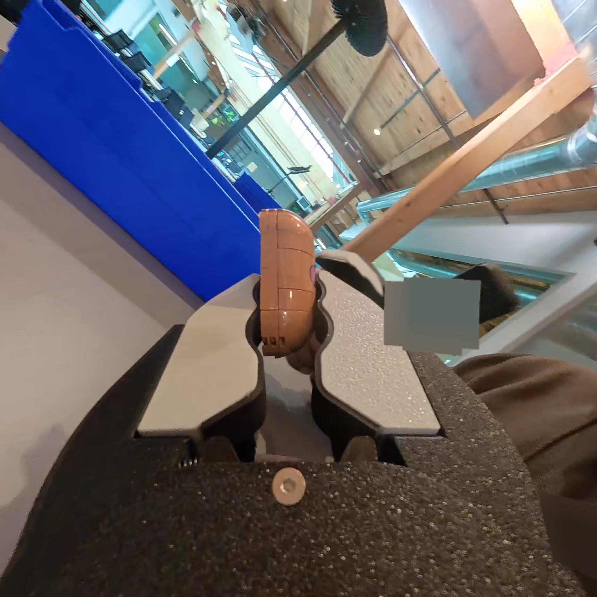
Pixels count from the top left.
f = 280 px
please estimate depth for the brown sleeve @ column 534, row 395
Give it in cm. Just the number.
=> 31.7
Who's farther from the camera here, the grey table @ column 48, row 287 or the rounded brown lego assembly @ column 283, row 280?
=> grey table
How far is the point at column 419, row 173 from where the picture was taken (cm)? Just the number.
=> 486.0
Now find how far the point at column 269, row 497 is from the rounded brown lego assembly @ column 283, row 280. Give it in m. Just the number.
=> 0.069
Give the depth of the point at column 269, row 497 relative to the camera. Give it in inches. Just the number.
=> 1.9
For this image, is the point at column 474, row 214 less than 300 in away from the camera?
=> yes
